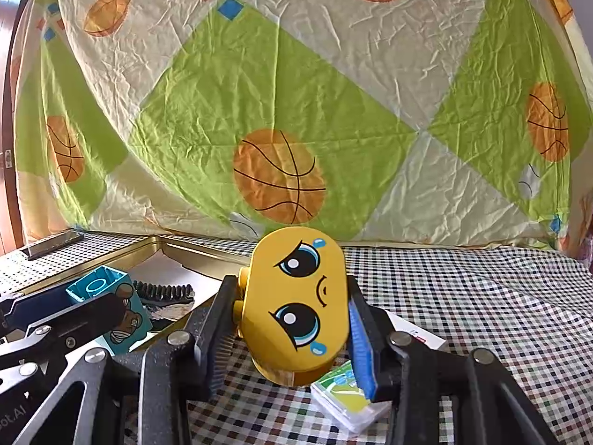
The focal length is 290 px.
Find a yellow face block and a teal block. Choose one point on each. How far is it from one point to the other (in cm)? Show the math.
Yellow face block: at (295, 303), depth ≈ 9.9 cm
Teal block: at (105, 280), depth ≈ 13.2 cm
Offset in the image plane ≈ 10.2 cm
Depth offset = 13.2 - 9.9 = 3.3 cm
Distance = sqrt(offset in the image plane^2 + depth offset^2) = sqrt(10.2^2 + 3.3^2) = 10.7 cm
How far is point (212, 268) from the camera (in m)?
0.383
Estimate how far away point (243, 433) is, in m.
0.156
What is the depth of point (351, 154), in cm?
44.9
